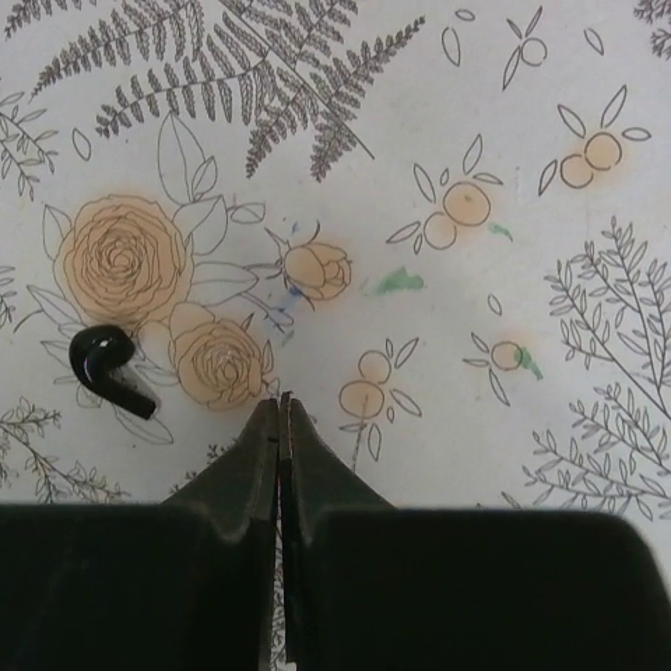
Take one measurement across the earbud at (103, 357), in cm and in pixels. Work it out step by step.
Real size ≈ 2.5 cm
Edges: (93, 327), (121, 408)
Size in pixels = √((121 - 93)² + (408 - 327)²) = 86 px
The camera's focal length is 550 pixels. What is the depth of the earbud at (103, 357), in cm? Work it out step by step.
Depth = focal length × real size / size in pixels = 550 × 2.5 / 86 = 16.0 cm
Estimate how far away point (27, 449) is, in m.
0.173
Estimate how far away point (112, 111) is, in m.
0.156
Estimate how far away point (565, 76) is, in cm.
14.1
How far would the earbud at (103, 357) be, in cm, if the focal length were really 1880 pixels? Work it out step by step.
Depth = focal length × real size / size in pixels = 1880 × 2.5 / 86 = 54.7 cm
